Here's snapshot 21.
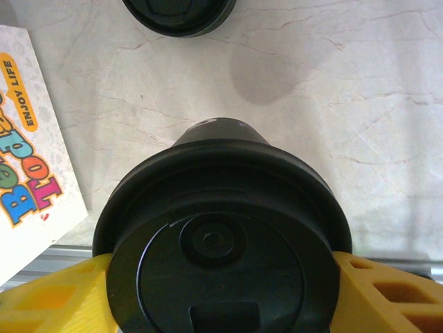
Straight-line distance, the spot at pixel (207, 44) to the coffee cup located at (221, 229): 22.4cm.
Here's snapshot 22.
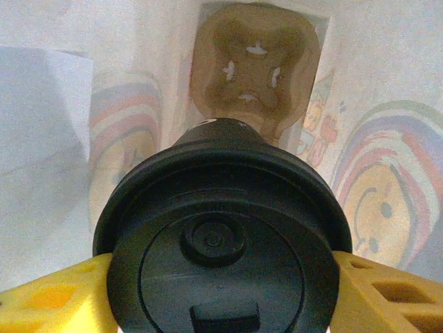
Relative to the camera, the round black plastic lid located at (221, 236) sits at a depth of 7.5cm.
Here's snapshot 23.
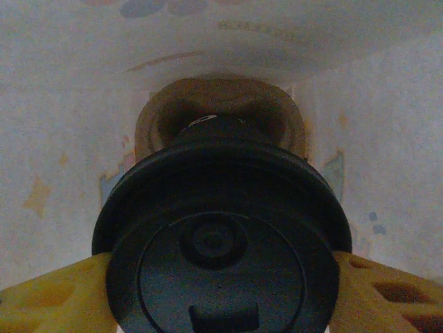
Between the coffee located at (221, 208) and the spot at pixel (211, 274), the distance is 2.3cm.
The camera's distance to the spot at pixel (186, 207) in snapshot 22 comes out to 6.9cm.
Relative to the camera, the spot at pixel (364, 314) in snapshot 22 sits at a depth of 6.6cm.
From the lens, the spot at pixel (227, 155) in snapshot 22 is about 7.6cm away.
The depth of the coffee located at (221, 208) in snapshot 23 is 7.0cm.
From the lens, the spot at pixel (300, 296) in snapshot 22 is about 8.0cm away.
